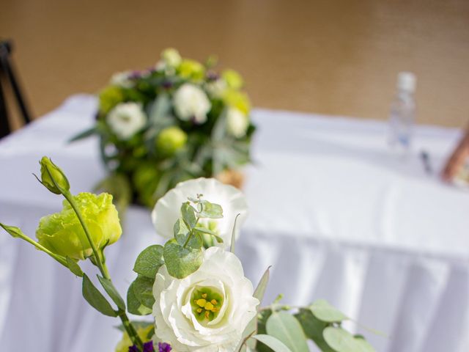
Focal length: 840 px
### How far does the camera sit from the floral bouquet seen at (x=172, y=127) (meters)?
The floral bouquet seen at (x=172, y=127) sits about 1.53 meters away.

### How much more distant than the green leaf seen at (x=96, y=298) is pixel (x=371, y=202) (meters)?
That's about 0.95 meters.

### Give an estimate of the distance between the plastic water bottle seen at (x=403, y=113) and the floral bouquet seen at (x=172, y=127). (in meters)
~0.67 meters

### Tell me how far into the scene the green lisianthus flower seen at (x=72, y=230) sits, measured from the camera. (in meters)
That's 0.63 meters.

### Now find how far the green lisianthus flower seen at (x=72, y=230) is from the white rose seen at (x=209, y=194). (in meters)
Around 0.13 meters.

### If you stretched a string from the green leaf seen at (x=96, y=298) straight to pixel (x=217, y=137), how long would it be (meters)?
Somewhere around 0.93 meters.

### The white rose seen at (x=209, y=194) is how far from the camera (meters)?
Maybe 0.71 meters.

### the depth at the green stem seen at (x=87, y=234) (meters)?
0.62 meters from the camera.

